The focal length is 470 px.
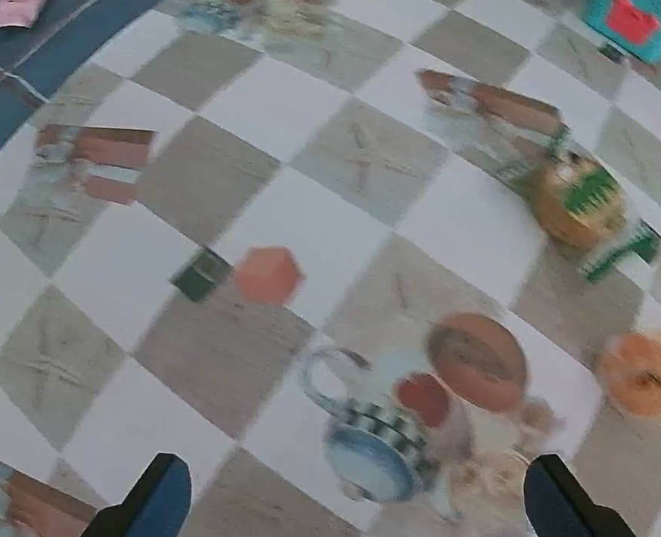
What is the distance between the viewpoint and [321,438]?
186 millimetres

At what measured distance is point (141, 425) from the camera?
18.7 cm

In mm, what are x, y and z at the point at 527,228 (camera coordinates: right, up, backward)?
(101, 23, -224)

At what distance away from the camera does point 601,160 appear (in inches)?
9.57

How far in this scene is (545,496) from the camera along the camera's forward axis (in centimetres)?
8.7

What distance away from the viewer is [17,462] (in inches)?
6.96

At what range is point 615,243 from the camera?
0.701 ft

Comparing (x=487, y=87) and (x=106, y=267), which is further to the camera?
(x=487, y=87)

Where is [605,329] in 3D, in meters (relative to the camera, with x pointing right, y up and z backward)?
(0.139, -0.027, -0.204)

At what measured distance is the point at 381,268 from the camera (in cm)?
21.5

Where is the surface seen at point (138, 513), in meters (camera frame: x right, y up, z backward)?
(-0.039, -0.047, -0.078)

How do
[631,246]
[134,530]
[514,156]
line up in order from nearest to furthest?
1. [134,530]
2. [631,246]
3. [514,156]

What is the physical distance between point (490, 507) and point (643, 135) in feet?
0.847

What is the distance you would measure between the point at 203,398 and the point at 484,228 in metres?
0.157

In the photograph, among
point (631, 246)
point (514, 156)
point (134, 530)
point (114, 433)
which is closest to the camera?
point (134, 530)

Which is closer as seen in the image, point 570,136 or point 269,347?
point 269,347

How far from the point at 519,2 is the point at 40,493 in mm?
447

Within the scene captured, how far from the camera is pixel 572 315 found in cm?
20.7

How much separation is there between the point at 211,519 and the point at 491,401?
13.4 cm

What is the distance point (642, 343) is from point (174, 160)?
0.818 feet

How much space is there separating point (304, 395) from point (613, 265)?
16.2 centimetres

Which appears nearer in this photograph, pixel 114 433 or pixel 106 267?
pixel 114 433

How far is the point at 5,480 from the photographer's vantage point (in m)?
0.173
